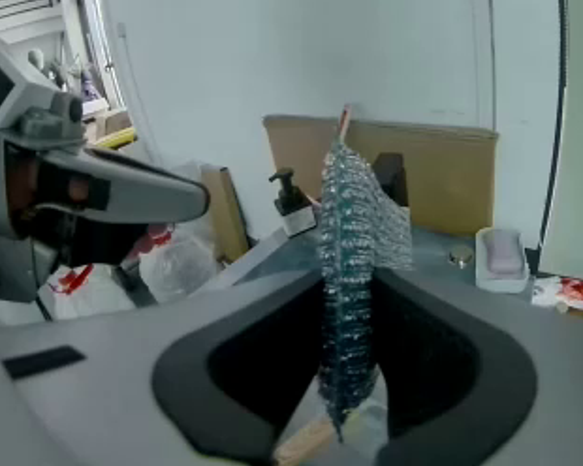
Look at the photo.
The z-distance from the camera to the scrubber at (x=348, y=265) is 10 centimetres.
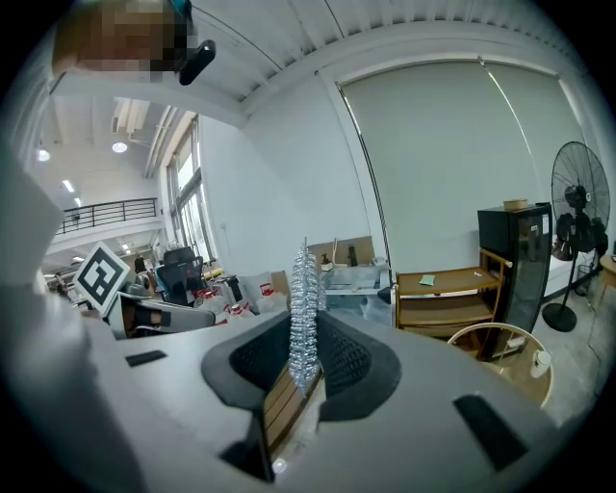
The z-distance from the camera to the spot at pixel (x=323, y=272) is 116 centimetres.
